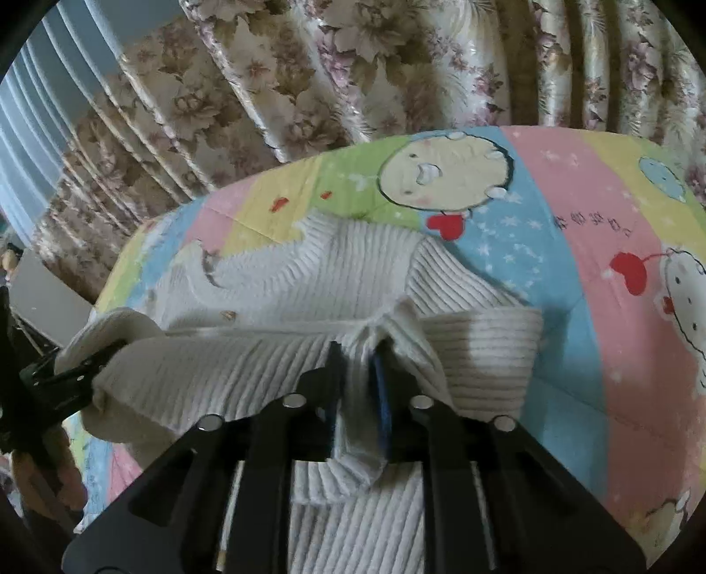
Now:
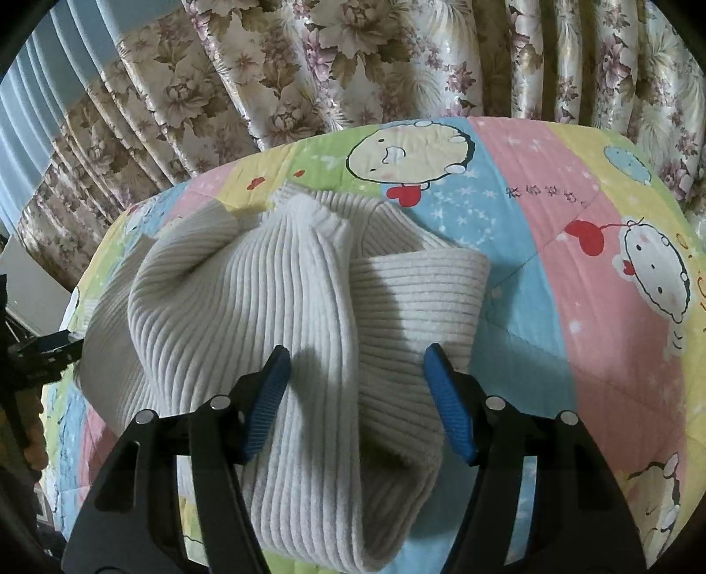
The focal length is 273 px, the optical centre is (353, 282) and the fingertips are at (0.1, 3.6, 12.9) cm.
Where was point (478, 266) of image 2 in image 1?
[533, 326]
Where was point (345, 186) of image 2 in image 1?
[379, 212]
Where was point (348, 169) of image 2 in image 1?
[380, 191]
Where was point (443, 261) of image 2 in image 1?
[499, 323]
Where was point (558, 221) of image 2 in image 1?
[603, 255]
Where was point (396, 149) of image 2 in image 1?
[430, 166]
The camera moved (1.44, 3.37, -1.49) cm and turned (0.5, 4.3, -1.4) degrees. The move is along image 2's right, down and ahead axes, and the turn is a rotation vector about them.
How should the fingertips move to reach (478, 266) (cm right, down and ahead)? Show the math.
In image 1: (533, 326)
Lens distortion: too large to triangulate
Estimated depth ≈ 13.5 cm
Right of the camera ≈ 6.7 cm
Down from the camera ≈ -0.8 cm
Offset = (right, down, depth) − fingertips = (6.7, -0.8, 13.5) − (0.1, 3.6, 12.9) = (6.6, -4.4, 0.6) cm
Would the fingertips close on that exact spot? no
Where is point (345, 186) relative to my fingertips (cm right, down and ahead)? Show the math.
In image 1: (379, 212)
Lens distortion: too large to triangulate
Estimated depth ≈ 25.4 cm
Right of the camera ≈ -0.8 cm
Down from the camera ≈ -9.3 cm
Offset = (right, down, depth) − fingertips = (-0.8, -9.3, 25.4) − (0.1, 3.6, 12.9) = (-0.9, -12.9, 12.5) cm
Would the fingertips close on that exact spot? no
